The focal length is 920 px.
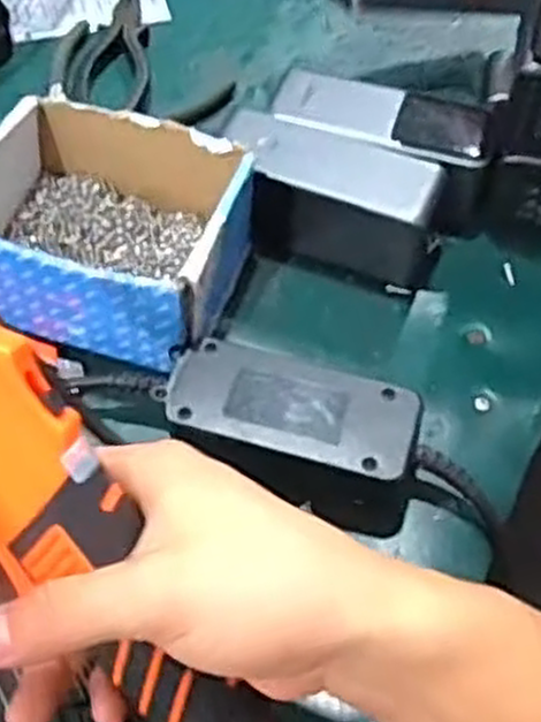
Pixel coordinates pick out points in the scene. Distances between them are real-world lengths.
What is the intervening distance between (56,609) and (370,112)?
1.190 ft

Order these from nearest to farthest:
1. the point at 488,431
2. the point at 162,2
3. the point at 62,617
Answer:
the point at 62,617 → the point at 488,431 → the point at 162,2

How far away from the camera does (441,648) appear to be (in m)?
0.288

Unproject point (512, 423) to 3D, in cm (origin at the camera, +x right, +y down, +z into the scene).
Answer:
(12.3, 3.2, 46.8)

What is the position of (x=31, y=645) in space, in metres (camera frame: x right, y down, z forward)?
(-0.072, 0.085, 0.271)

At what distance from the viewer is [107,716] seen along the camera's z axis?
11.90 inches

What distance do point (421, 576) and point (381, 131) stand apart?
0.995ft

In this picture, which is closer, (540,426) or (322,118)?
(540,426)

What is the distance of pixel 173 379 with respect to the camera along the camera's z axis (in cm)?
44.1

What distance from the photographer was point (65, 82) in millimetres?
595

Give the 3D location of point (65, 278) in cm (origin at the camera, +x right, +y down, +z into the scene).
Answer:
(-9.8, -3.9, 43.4)

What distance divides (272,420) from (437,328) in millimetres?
126

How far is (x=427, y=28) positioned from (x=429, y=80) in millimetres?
37

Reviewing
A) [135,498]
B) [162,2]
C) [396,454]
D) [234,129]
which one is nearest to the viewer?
[135,498]

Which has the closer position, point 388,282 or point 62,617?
point 62,617

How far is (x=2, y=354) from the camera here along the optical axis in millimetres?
271

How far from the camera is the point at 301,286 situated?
51.7 cm

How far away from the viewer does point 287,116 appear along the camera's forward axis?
0.526 meters

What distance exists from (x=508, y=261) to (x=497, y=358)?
68mm

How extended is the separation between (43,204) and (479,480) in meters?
0.281

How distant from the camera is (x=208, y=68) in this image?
2.033 ft

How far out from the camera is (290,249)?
0.526 m

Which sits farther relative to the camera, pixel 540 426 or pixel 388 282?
pixel 388 282
